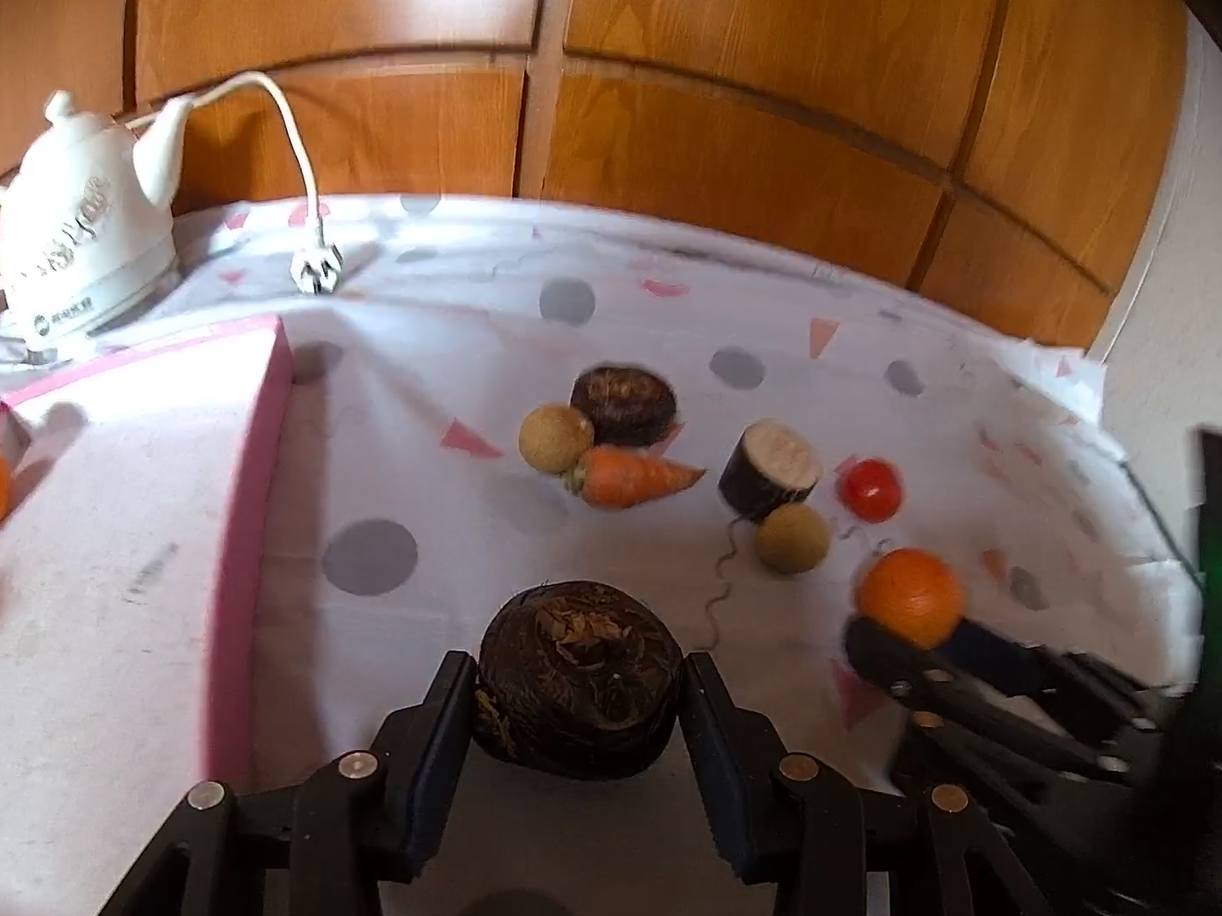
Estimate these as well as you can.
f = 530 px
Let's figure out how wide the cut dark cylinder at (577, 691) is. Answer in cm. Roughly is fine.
about 4 cm
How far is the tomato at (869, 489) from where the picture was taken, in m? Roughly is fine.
about 0.20 m
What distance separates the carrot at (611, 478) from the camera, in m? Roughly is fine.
about 0.18 m
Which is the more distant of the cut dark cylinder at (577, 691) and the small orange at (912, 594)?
the small orange
